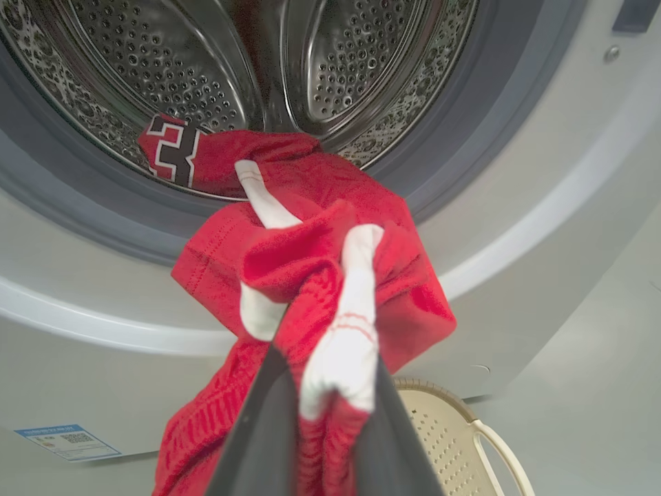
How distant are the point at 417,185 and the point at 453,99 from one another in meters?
0.058

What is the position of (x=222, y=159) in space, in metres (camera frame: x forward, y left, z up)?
(0.256, 0.082, 0.067)

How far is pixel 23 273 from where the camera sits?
0.679ft

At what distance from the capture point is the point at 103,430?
1.090 feet

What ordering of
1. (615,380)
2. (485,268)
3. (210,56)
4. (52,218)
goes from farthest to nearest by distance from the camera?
(615,380) > (210,56) > (485,268) > (52,218)

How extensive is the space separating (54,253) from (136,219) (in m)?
0.057

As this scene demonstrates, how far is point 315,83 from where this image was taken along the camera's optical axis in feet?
1.499

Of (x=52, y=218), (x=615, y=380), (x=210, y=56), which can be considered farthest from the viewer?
(x=615, y=380)

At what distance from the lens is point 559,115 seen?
0.188 m

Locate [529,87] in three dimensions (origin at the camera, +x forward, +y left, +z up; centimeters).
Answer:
(18.0, -10.4, 8.4)

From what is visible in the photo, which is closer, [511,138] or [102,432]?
[511,138]

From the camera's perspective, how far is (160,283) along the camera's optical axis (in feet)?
0.759

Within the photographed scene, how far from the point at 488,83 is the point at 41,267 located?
11.79 inches

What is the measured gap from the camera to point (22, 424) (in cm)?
30.4

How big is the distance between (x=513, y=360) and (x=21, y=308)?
433mm

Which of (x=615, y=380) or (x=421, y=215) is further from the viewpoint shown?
(x=615, y=380)

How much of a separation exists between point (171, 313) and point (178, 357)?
0.130 feet

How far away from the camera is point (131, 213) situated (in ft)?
0.681

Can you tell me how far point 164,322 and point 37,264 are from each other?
0.092m

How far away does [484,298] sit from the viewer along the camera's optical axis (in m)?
0.268

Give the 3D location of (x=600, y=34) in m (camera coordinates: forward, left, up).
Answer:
(0.162, -0.129, 0.102)

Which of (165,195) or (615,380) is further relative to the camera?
(615,380)

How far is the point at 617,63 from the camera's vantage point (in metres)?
0.172
